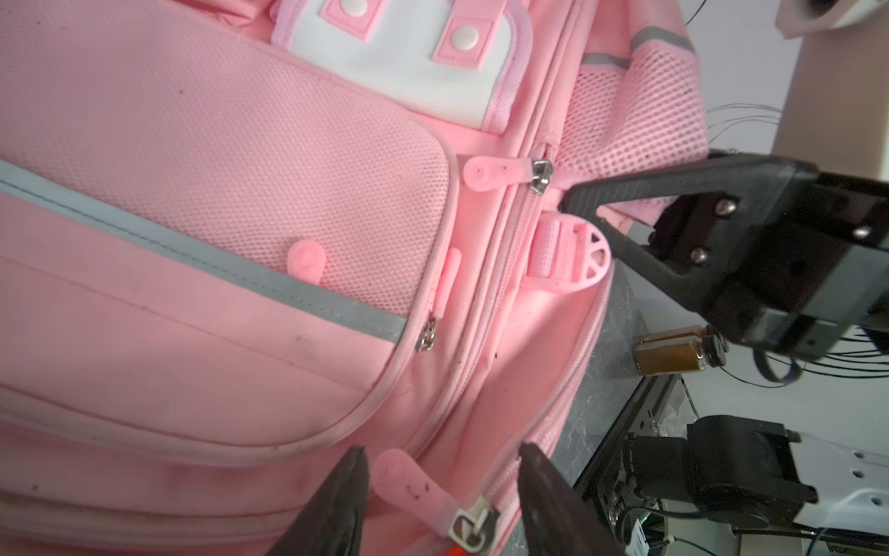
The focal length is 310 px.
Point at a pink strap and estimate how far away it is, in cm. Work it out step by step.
Pixel: (464, 43)
Edges: (448, 22), (492, 39)
Size in pixels = sqrt((492 - 448)^2 + (39 - 22)^2) = 47 px
Physical size: about 2.4 cm
Depth = focal length * physical size / size in pixels = 310 * 2.4 / 47 = 15.8 cm
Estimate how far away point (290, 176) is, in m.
0.125
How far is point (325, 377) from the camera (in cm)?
12.1
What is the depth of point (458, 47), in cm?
15.2
